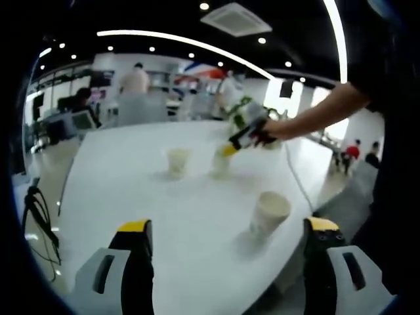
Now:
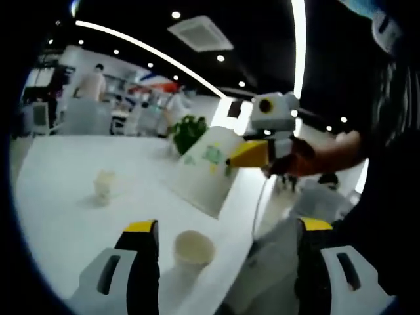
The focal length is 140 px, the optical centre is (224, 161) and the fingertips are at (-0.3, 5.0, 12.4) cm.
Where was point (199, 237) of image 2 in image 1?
[276, 195]
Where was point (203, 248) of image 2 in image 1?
[281, 203]
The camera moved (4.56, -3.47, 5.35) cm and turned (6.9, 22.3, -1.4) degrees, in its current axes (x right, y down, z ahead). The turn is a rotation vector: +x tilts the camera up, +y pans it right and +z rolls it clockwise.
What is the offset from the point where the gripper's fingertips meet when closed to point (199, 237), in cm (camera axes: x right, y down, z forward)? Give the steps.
Match in image 1: (276, 195)
Lens distortion: too large to triangulate
Depth ≈ 22.8 cm
Right of the camera ≈ -4.5 cm
Down from the camera ≈ 13.9 cm
From the fingertips = (right, down, depth) − fingertips = (-4.5, 13.9, 22.8) − (-0.3, 5.0, 12.4) = (-4.2, 8.9, 10.4) cm
Between the fingers? no
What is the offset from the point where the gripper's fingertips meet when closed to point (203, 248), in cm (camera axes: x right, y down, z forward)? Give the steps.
Match in image 1: (281, 203)
Lens distortion: too large to triangulate
Depth ≈ 21.0 cm
Right of the camera ≈ -3.6 cm
Down from the camera ≈ 15.3 cm
From the fingertips = (right, down, depth) − fingertips = (-3.6, 15.3, 21.0) − (-0.3, 5.0, 12.4) = (-3.3, 10.3, 8.6) cm
Between the fingers? no
